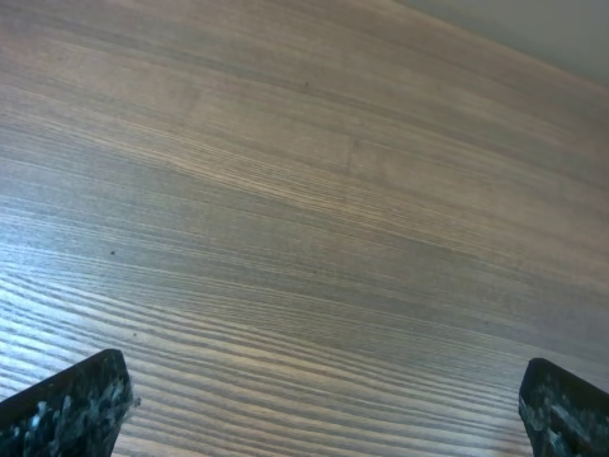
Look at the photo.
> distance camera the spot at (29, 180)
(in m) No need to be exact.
Approximately 0.33 m
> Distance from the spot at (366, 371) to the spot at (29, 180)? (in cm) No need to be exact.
Approximately 30 cm
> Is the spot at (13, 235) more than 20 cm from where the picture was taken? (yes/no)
Yes
